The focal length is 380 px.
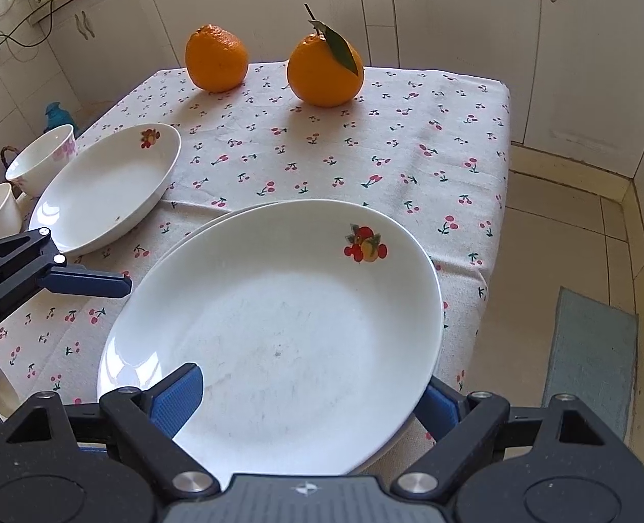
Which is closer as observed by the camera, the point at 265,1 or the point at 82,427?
the point at 82,427

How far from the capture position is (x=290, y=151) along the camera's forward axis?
343mm

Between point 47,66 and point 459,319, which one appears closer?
point 459,319

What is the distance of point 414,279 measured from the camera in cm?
16.6

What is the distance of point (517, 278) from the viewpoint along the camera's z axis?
84.2 cm

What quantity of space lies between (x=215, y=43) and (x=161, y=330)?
373mm

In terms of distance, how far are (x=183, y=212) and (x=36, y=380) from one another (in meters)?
0.19

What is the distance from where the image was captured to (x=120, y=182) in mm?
366

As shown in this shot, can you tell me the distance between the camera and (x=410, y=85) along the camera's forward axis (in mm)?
399

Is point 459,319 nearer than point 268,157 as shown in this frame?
Yes

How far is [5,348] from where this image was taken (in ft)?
0.82

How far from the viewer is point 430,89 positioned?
38.3 centimetres

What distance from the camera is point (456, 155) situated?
31.0 centimetres

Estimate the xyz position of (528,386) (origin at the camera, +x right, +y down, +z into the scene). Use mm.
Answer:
(432, 251, 680)

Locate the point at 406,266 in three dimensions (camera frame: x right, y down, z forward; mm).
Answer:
(39, 2, 172)

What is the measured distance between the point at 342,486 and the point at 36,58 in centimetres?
215.5

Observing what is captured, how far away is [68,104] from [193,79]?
1738 millimetres

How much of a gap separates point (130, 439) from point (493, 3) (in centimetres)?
103.9

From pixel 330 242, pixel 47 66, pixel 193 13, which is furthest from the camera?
pixel 47 66

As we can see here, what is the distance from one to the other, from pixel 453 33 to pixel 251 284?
0.95 metres

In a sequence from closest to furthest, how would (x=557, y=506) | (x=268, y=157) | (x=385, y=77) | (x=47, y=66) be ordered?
1. (x=557, y=506)
2. (x=268, y=157)
3. (x=385, y=77)
4. (x=47, y=66)

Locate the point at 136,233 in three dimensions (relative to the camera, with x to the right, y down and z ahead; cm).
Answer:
(-16.1, -2.7, 30.5)

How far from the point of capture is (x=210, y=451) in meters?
0.14
